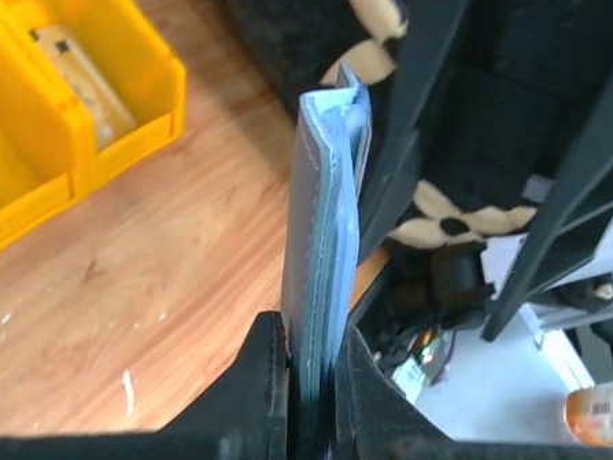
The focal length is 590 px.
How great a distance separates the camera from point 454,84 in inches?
8.69

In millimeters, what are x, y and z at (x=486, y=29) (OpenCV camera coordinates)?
(63, -70, 207)

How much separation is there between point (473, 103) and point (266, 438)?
17.6 cm

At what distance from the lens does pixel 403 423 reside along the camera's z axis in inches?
3.24

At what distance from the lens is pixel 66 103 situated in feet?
1.384

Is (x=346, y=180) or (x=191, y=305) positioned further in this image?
(x=191, y=305)

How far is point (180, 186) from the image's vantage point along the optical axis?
56.8cm

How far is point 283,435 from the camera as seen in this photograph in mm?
76

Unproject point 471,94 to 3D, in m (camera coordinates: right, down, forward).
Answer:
(0.061, -0.050, 0.221)

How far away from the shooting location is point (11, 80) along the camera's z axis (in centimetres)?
42.5

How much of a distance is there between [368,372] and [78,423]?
38.8 centimetres

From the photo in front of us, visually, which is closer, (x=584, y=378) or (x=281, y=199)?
(x=281, y=199)

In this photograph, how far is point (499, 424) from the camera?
2.627ft

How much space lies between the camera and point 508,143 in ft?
0.730

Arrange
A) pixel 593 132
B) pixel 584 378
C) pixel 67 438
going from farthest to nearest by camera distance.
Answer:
pixel 584 378 → pixel 593 132 → pixel 67 438

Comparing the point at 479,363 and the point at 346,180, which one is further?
the point at 479,363

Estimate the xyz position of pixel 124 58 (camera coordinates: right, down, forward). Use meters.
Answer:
(-0.159, -0.150, 0.526)

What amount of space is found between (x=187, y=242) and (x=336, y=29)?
0.790 ft

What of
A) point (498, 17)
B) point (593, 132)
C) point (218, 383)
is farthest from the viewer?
point (498, 17)

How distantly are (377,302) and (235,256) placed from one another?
0.203 m

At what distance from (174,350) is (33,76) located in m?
0.239

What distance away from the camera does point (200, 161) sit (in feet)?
1.960

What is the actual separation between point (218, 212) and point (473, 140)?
1.284 feet
